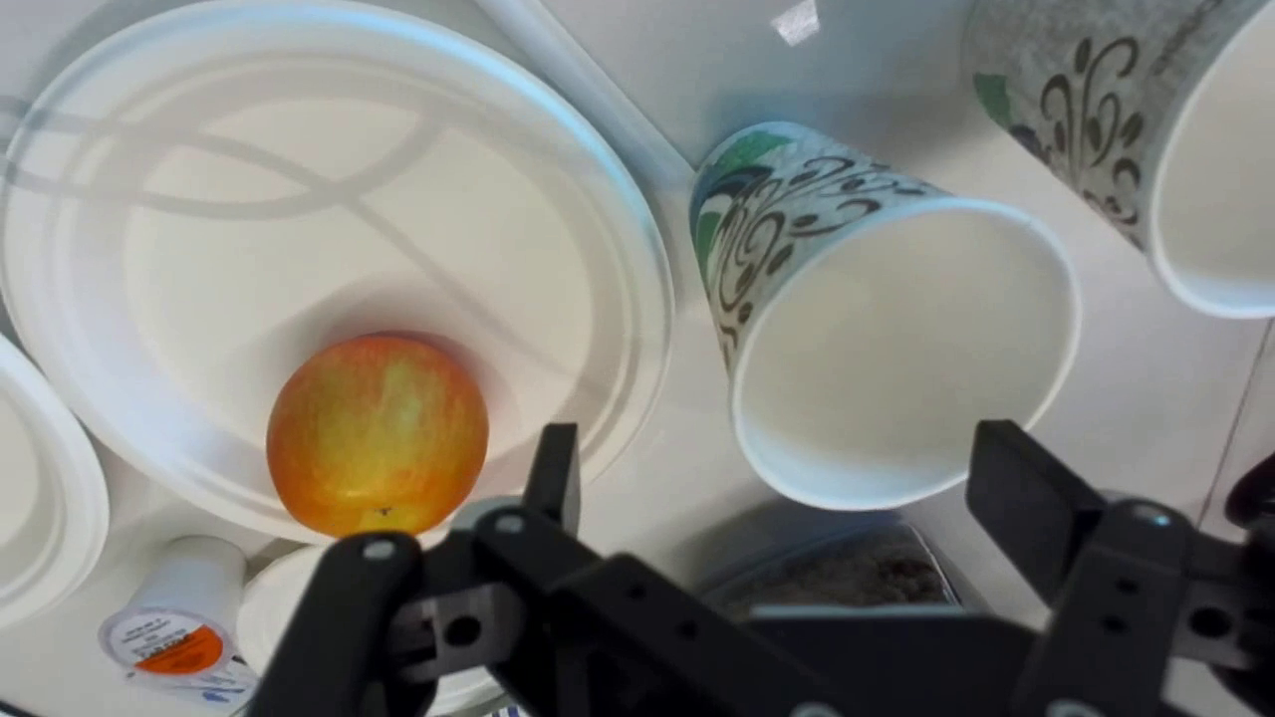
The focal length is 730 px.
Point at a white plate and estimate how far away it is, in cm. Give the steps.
Location: (499, 198)
Edges: (19, 334), (632, 177)
Apparent size = √((632 - 19)² + (334 - 177)²) = 633 px
Actual size ≈ 21.7 cm
Distance from the camera = focal length · actual size / apparent size = 730 · 21.7 / 633 = 25.0 cm
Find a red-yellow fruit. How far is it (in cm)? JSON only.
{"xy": [383, 433], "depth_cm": 24.4}
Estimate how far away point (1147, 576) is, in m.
0.09
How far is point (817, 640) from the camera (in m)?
0.09
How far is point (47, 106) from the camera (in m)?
0.21
